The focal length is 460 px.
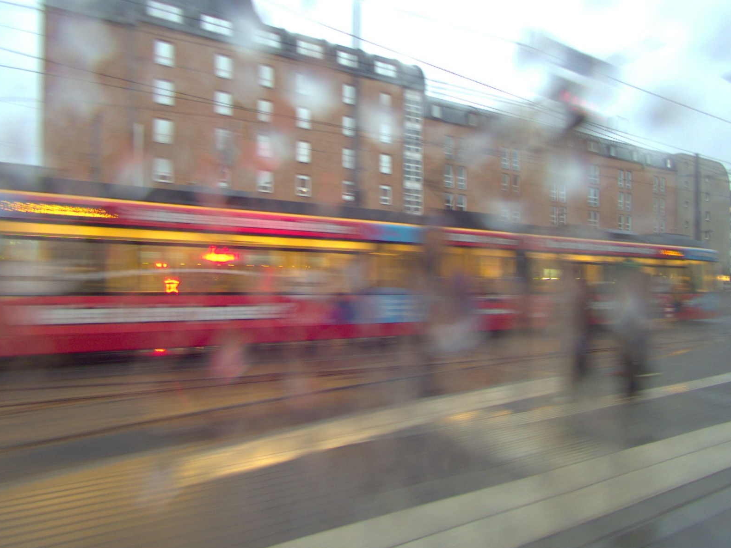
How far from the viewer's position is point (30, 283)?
7.40 metres

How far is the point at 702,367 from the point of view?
8.13 meters

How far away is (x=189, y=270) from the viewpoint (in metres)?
8.82

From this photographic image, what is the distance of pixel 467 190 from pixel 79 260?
43372 mm

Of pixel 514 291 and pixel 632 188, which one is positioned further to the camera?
pixel 632 188

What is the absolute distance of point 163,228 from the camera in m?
8.59

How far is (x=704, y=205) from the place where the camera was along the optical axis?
7031 centimetres

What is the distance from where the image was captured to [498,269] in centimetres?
1295

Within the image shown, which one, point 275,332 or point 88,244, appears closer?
point 88,244

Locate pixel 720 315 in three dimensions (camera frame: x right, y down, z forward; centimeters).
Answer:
(1205, 136, 1629)

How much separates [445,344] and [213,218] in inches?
267

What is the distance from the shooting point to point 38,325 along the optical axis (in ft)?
24.5

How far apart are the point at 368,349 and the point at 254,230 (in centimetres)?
381

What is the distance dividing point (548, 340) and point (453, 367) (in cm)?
837

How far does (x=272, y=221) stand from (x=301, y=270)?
1.22 meters

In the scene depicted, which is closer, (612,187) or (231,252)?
(231,252)

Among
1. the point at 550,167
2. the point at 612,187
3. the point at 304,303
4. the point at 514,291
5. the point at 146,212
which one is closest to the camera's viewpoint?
the point at 550,167

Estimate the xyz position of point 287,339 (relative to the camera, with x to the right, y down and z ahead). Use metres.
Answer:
(-1.72, 1.38, 9.90)

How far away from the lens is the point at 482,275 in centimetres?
1286

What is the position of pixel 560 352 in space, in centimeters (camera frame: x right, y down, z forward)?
(169, 66, 408)

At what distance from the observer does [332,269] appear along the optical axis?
10.4 meters

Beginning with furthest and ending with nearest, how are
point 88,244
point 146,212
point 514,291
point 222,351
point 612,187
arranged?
point 612,187 > point 514,291 > point 222,351 > point 146,212 > point 88,244

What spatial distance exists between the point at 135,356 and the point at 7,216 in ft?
10.3
